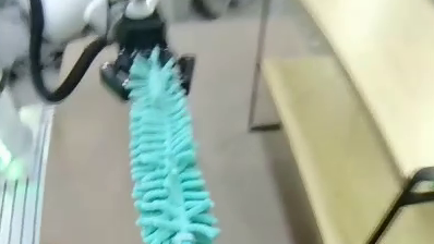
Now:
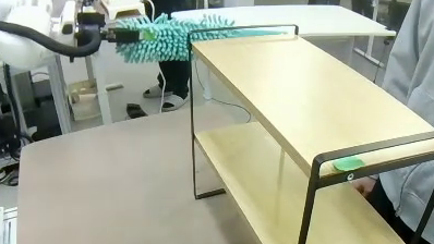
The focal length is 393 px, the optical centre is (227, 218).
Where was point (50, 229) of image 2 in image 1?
[85, 145]
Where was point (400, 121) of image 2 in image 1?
out of view
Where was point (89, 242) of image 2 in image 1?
[126, 166]
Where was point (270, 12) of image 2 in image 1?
out of view
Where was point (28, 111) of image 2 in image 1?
out of view
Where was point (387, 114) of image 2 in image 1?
out of view
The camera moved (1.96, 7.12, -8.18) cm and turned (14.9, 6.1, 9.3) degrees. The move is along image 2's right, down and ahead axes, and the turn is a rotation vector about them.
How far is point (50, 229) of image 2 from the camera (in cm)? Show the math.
In image 1: (85, 145)
Lens distortion: too large to triangulate
Depth by eye ≈ 76.7 cm
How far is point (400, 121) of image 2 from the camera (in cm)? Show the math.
In image 1: out of view, so can't triangulate
Depth by eye ≈ 43.2 cm
